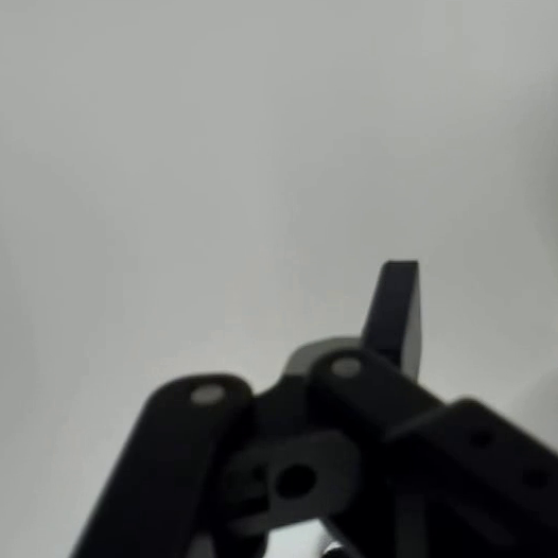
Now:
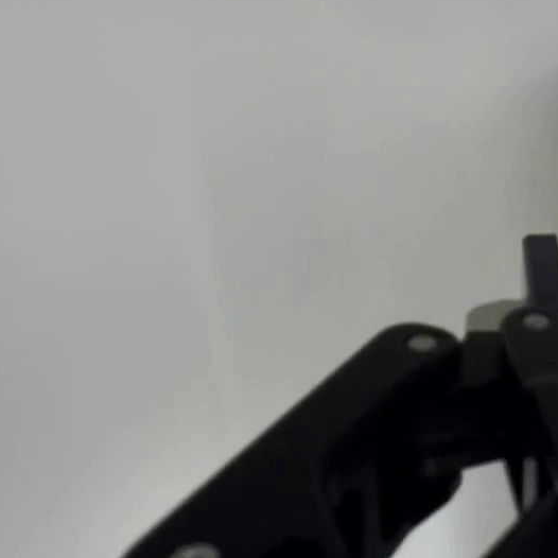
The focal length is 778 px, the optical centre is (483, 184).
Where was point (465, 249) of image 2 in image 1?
[492, 221]
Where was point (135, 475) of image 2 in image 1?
hidden
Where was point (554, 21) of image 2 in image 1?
out of view
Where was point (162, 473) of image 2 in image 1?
hidden
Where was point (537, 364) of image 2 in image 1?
on the gripper
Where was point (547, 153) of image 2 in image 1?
out of view
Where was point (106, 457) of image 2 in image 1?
hidden
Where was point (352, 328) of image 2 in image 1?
hidden
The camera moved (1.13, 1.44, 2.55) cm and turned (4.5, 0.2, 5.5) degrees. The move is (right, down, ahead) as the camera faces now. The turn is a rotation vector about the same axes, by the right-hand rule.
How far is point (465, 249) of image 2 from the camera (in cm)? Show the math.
Same point in image 1: (492, 221)
Lens distortion: small
With the camera's turn undone = (492, 221) rotated by (-4.5, -0.2, -5.5) degrees = (496, 282)
Disparity in y = 282 − 249 = 33 px
Pixels from centre = 282 − 184 = 98 px
Depth = (focal length × move down − pixels from centre × move ahead) ÷ disparity = (778 × 1.44 − 98 × 2.55) ÷ 33 = (1120.32 − 249.9) ÷ 33 = 870.42 ÷ 33 = 26.4 cm
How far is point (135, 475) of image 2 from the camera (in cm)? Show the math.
Same point in image 1: hidden, so can't triangulate
Depth by eye ≈ 25.3 cm
